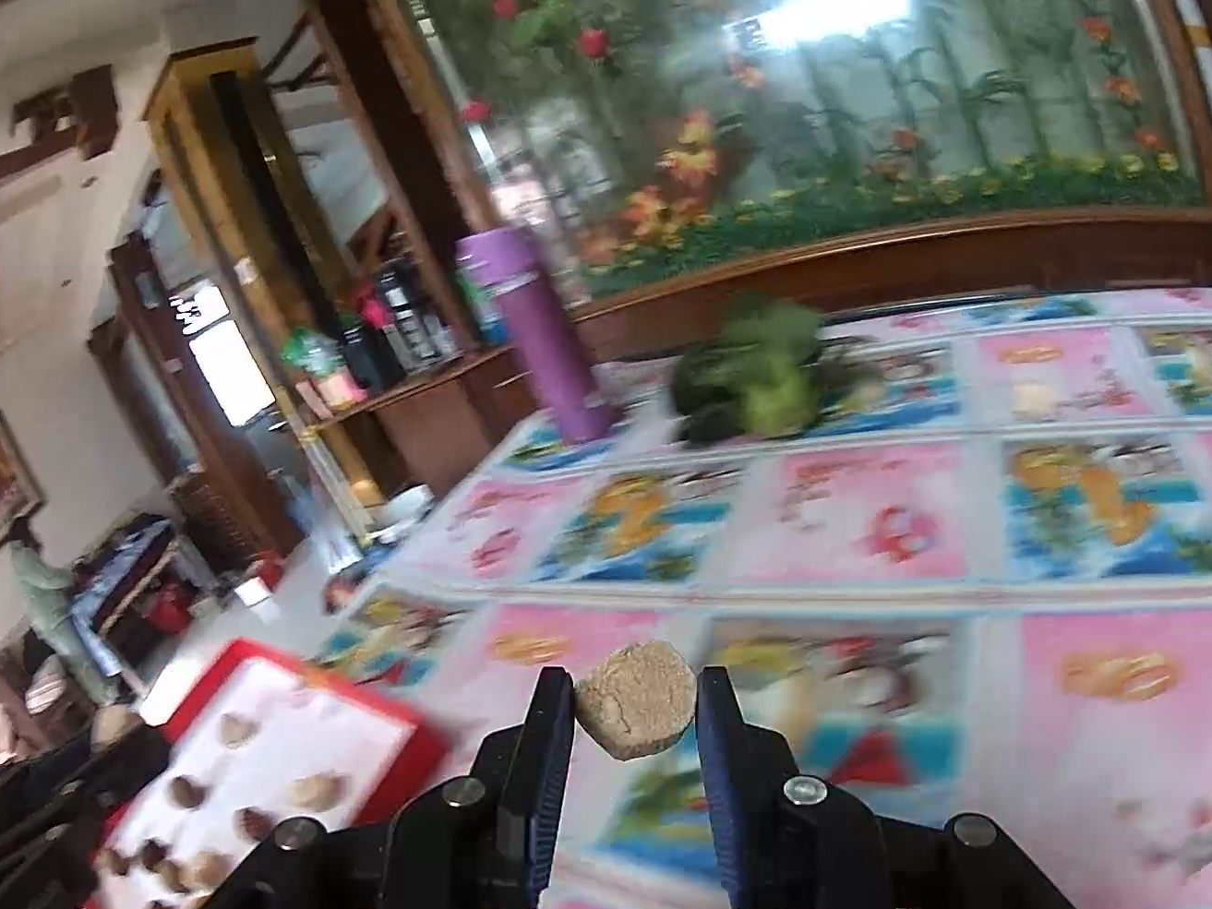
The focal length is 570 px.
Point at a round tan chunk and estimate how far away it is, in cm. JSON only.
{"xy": [634, 697], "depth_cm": 11.9}
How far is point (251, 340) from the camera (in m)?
1.847
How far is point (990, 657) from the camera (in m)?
0.188
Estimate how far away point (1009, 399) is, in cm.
32.0
